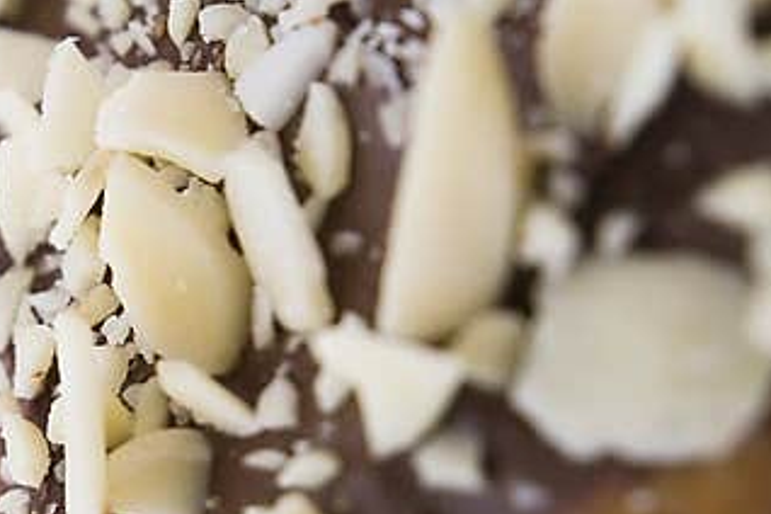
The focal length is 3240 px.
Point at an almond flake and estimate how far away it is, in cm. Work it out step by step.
Location: (454, 187)
Edges: (432, 338), (476, 18)
Size in pixels = √((476 − 432)² + (338 − 18)²) = 323 px
Physical size ≈ 1.5 cm
Distance from the camera = focal length × physical size ÷ size in pixels = 3240 × 1.5 ÷ 323 = 15.0 cm
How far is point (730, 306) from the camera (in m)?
0.138
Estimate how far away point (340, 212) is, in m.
0.156
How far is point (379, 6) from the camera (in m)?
0.156
